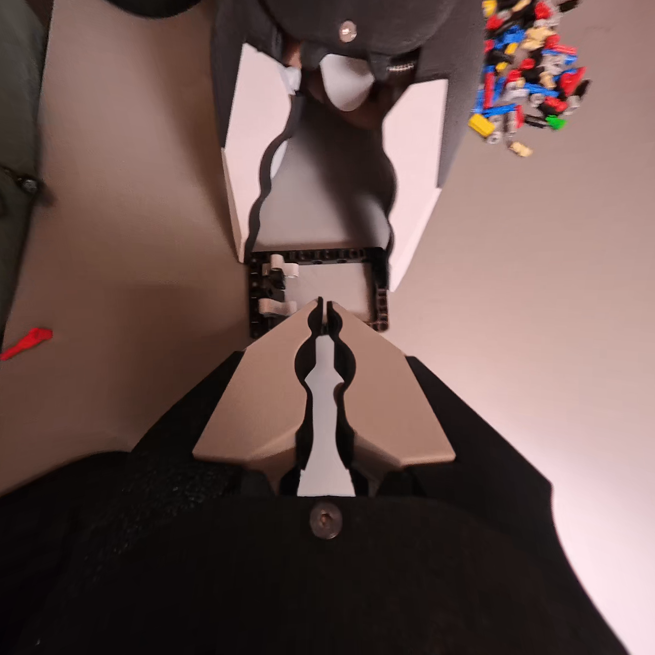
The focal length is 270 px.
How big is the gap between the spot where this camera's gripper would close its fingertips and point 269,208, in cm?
8.6

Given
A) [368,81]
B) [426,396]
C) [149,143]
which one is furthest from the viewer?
[149,143]

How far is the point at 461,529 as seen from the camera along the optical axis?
4.8 cm

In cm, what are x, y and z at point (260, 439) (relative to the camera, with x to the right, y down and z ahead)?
(-1.6, 2.8, 6.8)

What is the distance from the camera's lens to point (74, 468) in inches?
6.25

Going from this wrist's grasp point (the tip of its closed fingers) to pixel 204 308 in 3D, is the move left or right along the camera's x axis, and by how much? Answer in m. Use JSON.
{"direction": "left", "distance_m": 0.081}

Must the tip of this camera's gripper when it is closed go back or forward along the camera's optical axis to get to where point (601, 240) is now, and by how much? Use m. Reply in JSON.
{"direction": "forward", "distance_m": 0.036}

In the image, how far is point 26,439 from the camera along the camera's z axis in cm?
17.1

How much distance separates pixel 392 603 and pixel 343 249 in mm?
167

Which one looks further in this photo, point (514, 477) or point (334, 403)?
point (334, 403)

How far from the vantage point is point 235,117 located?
0.13 m

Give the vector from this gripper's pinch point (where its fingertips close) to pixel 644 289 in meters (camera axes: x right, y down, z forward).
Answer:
(0.214, -0.012, 0.033)

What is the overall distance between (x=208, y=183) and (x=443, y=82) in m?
0.15

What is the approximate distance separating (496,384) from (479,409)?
0.02 m

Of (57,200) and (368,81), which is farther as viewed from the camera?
(57,200)

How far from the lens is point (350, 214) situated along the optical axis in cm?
18.9

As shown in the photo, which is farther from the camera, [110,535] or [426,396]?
[426,396]

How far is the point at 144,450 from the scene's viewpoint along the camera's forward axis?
65 mm

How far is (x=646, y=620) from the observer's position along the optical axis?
0.17 meters

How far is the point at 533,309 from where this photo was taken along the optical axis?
0.18 meters

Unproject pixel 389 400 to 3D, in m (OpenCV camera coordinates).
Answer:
(0.018, 0.021, 0.078)

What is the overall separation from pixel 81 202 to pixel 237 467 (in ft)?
0.74

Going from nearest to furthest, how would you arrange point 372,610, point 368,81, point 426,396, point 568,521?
point 372,610 < point 426,396 < point 368,81 < point 568,521

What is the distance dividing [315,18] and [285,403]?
0.14 m

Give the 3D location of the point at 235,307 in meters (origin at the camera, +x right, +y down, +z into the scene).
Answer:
(-0.061, -0.013, 0.182)

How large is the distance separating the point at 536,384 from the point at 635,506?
0.309ft

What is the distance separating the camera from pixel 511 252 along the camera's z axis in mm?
188
